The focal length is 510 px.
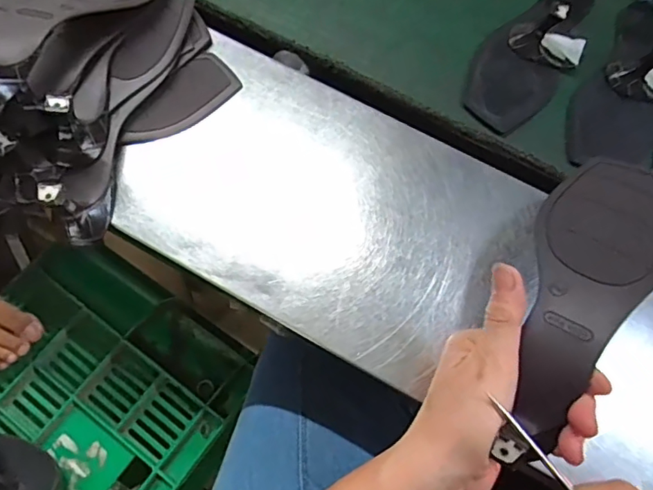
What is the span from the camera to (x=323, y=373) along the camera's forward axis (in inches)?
18.35

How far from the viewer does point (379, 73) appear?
18.82 inches

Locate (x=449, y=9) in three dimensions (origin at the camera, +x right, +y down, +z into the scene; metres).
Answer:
(0.124, -0.236, 0.511)

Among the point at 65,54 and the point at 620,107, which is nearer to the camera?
the point at 65,54

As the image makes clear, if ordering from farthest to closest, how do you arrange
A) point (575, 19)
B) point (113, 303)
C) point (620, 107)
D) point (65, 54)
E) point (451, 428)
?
1. point (113, 303)
2. point (575, 19)
3. point (620, 107)
4. point (65, 54)
5. point (451, 428)

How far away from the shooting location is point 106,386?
22.76 inches

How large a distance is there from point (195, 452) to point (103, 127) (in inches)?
13.44

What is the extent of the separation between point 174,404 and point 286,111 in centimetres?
34.2

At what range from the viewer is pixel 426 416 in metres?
0.277

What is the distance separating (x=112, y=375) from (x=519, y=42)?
0.549 m

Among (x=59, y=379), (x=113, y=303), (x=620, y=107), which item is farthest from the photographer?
(x=113, y=303)

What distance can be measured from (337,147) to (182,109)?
13.5 centimetres

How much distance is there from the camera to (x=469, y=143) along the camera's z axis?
18.07 inches

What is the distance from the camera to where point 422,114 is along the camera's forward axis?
46.7 cm

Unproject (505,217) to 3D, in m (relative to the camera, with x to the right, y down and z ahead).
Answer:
(0.143, -0.022, 0.405)

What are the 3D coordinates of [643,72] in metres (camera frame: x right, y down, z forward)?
(0.289, -0.157, 0.459)

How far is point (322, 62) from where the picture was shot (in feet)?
1.588

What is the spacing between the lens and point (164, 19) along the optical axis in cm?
44.6

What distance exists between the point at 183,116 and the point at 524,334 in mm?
318

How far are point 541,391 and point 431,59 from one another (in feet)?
1.059

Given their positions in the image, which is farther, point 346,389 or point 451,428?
point 346,389

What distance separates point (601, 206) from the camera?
0.321 m

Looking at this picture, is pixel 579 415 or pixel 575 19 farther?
pixel 575 19
